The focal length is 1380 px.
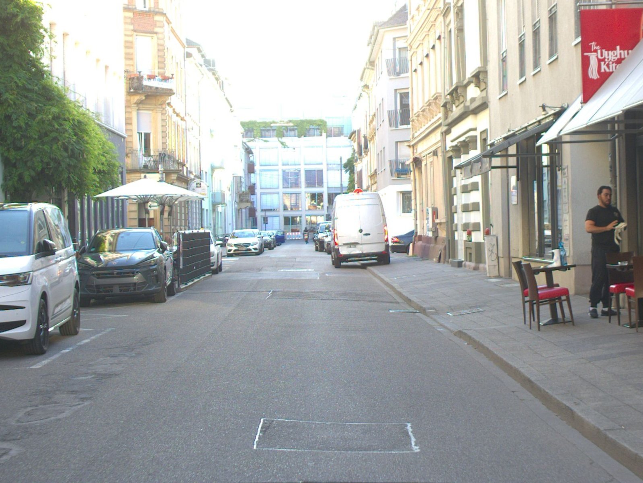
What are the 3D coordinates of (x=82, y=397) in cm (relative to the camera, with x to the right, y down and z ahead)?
(-216, 140, 1249)

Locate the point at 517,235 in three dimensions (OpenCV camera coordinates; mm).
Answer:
(4491, -135, 31495)

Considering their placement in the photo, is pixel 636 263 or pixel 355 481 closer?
pixel 355 481

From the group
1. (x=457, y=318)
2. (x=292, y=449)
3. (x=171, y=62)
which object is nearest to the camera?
(x=292, y=449)

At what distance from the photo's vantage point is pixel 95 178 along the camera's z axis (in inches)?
1400

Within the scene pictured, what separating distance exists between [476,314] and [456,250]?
2134cm

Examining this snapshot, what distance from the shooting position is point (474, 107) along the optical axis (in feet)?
119

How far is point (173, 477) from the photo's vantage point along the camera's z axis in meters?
8.44

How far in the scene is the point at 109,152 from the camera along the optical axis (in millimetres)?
34278

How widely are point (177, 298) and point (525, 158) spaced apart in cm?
797

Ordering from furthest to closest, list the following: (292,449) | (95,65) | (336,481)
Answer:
(95,65) > (292,449) > (336,481)

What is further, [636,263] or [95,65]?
[95,65]

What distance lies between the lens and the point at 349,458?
9.23 metres

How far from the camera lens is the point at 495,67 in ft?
114

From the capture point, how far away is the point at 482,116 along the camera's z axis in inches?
1429

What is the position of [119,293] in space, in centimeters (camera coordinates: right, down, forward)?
(-406, 104, 2773)

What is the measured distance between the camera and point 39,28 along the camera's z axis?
32.7m

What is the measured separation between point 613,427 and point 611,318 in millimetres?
8641

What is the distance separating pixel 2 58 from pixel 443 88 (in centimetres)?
2097

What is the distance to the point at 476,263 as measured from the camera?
3847cm

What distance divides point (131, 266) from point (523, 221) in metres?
8.53

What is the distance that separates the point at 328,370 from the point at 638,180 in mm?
6657

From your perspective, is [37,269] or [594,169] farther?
[594,169]
